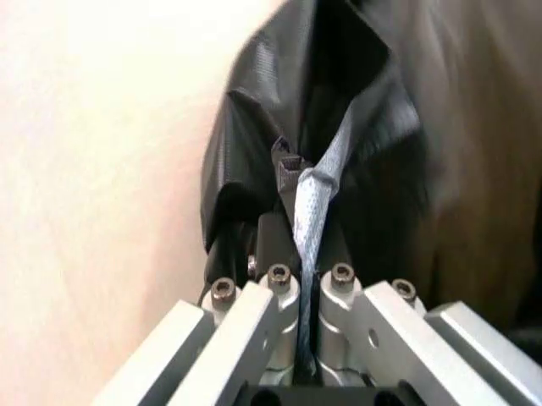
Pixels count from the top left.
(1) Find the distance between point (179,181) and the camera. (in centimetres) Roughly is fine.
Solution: 22 cm
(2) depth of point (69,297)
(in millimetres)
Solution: 204 mm
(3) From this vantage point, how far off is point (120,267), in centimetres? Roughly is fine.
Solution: 22 cm
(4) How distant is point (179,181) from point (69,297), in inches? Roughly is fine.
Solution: 4 in
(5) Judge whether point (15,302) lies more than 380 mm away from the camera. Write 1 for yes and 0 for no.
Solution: 0
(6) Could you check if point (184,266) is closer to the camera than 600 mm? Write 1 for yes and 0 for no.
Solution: 1
